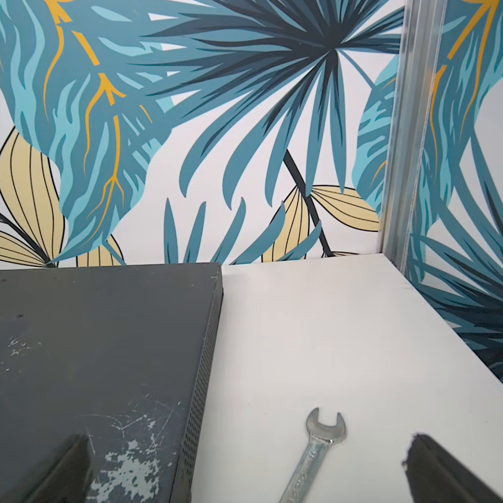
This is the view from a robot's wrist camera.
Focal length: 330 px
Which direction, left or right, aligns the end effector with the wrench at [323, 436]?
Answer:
right
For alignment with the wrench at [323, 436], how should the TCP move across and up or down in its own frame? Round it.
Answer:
0.06 meters to the right, 0.13 meters down
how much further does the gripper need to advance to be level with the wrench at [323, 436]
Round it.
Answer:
0.11 meters
